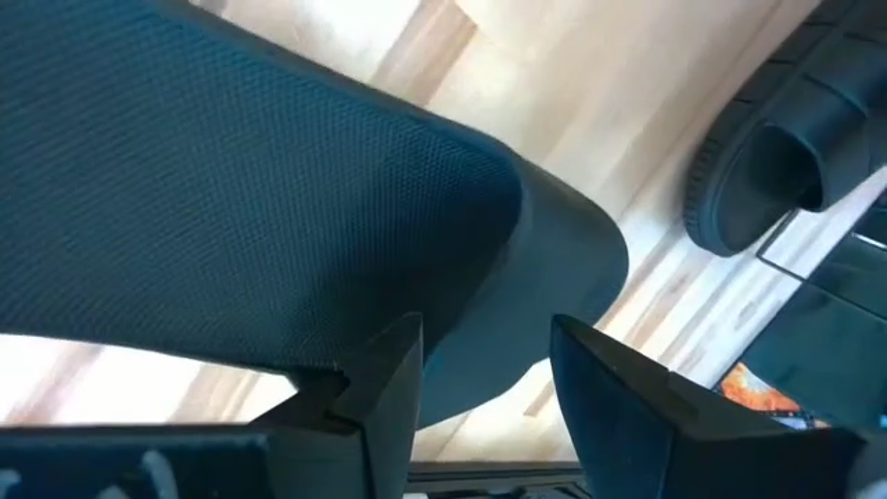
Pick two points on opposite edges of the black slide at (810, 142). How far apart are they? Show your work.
True size ≈ 9.0 cm
Endpoints: (748, 81), (855, 185)
Apparent size = √((855 − 748)² + (185 − 81)²) = 149 px
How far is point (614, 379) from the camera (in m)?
0.072
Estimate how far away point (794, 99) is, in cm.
24.0
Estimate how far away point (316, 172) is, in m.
0.133
